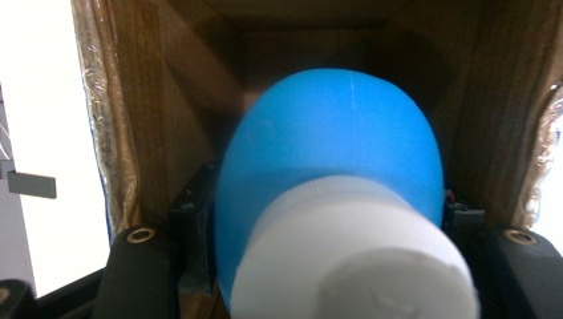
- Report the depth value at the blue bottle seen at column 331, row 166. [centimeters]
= 7.3
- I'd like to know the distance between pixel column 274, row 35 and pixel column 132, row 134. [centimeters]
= 16.7
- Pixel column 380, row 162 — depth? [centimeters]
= 7.5
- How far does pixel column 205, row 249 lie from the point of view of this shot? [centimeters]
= 7.8
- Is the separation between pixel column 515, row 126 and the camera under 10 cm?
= yes
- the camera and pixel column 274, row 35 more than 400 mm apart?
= no
